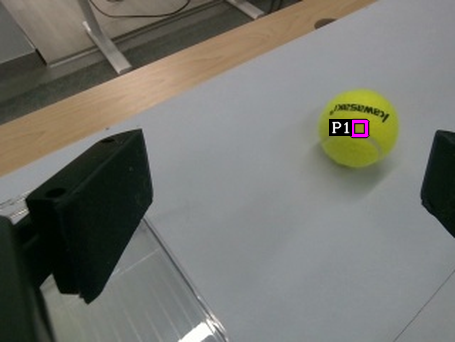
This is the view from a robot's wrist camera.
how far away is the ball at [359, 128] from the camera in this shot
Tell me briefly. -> In camera coordinates, the ball at [359, 128] has a depth of 24 cm.
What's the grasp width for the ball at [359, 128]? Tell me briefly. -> The ball at [359, 128] is approximately 6 cm in width.
